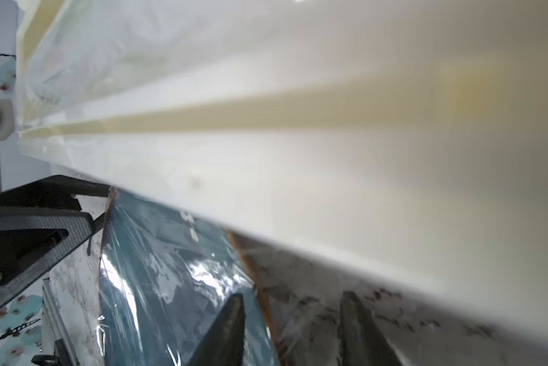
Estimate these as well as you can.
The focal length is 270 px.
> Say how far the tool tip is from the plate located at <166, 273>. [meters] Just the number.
0.103
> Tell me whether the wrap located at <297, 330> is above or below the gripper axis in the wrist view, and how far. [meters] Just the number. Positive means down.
0.031
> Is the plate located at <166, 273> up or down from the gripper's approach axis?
down
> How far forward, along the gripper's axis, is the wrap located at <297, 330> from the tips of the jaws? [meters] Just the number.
0.013
